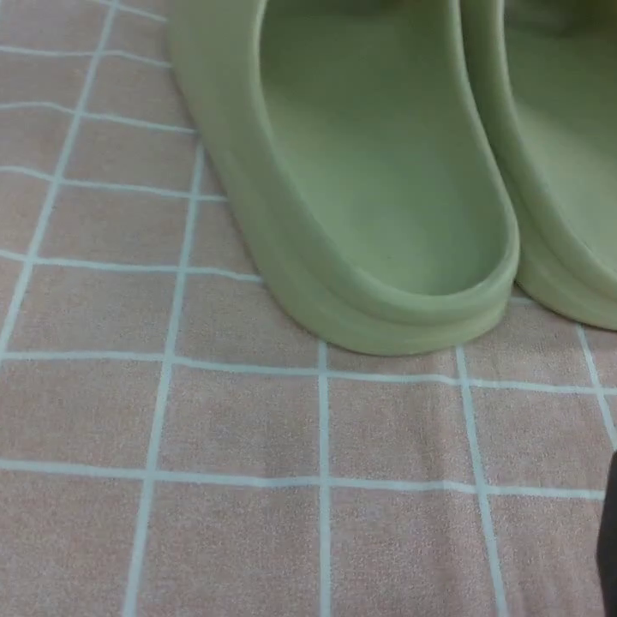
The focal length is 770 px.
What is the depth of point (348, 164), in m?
0.305
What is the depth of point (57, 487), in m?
0.212
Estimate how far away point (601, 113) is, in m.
0.353
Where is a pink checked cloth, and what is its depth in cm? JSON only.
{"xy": [76, 411], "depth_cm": 22.8}
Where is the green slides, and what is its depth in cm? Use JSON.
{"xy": [418, 213], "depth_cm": 28.7}
